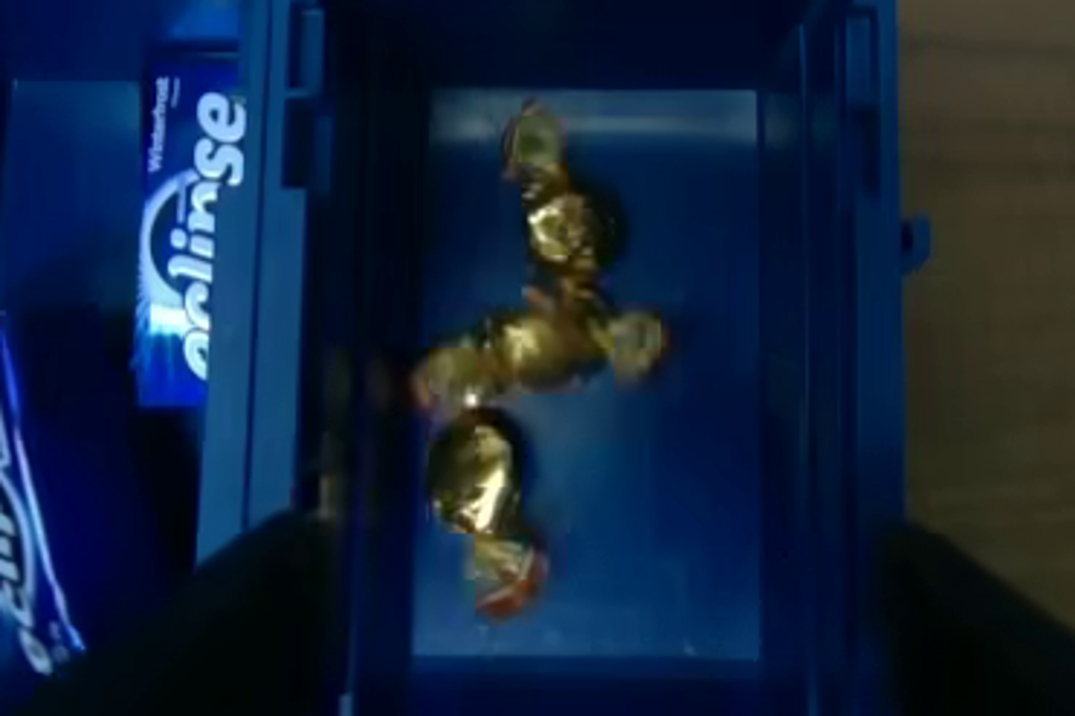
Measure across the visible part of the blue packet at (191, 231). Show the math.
Real size ~ 7.5 cm
Opposite edges: (185, 403), (198, 52)
Size in the image = sqrt((198 - 185)**2 + (403 - 52)**2) = 351 px
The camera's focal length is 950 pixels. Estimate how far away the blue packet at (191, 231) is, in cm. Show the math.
Distance from the camera = focal length * real size / size in the image = 950 * 7.5 / 351 = 20.3 cm
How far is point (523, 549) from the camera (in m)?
0.21
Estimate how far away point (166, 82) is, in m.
0.21
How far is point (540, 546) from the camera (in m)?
0.22
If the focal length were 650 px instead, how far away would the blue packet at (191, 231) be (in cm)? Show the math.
Distance from the camera = focal length * real size / size in the image = 650 * 7.5 / 351 = 13.9 cm
